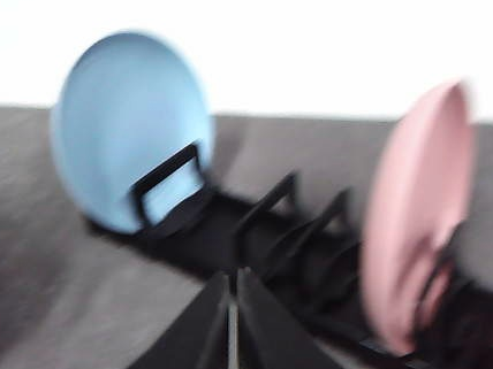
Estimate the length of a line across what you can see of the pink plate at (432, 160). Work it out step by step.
Physical size ≈ 18.3 cm
Opposite edges: (382, 342), (450, 83)
Size in pixels = √((450 − 382)² + (342 − 83)²) = 268 px
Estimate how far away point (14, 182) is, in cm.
65.0
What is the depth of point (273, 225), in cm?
54.5
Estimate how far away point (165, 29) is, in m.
0.737
